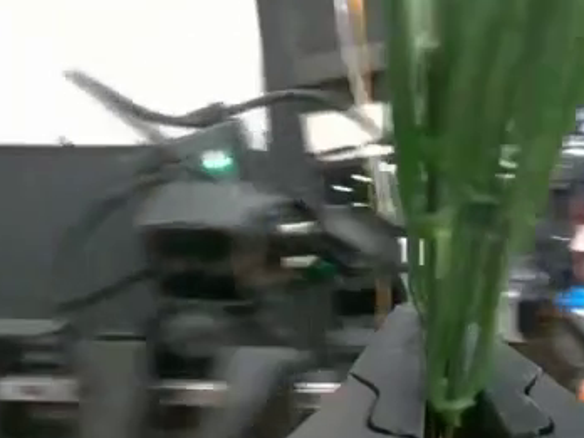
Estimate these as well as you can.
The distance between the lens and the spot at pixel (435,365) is 7.5 cm.
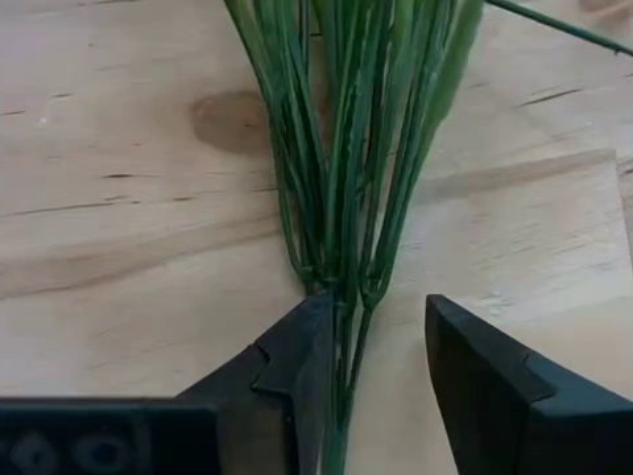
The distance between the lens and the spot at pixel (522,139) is 11.0 cm.
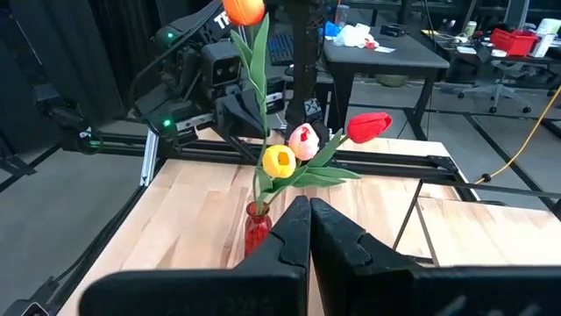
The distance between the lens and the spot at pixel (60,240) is 147.7 cm.
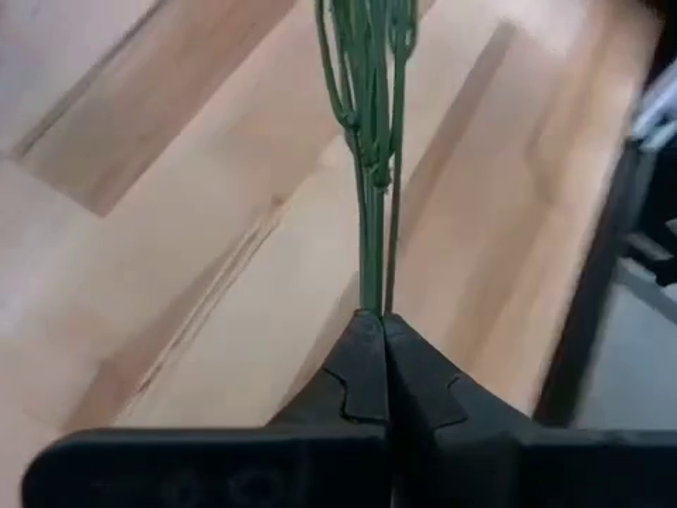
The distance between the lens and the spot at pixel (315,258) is 18.5 cm.
